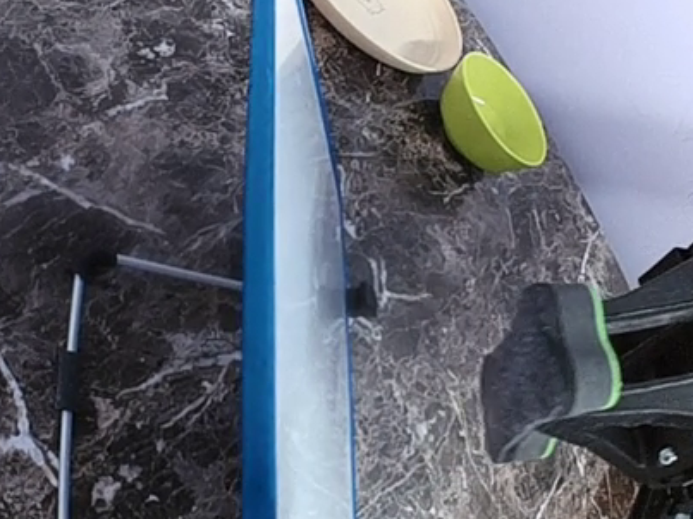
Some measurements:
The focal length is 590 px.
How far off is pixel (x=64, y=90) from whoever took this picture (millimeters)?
282 mm
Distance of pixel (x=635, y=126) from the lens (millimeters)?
665 mm
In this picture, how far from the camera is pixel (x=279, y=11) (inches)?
5.6 in
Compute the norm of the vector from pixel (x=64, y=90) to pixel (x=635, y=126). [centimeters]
64.3 cm
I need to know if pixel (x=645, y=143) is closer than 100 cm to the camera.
Yes
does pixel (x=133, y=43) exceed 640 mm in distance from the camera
No
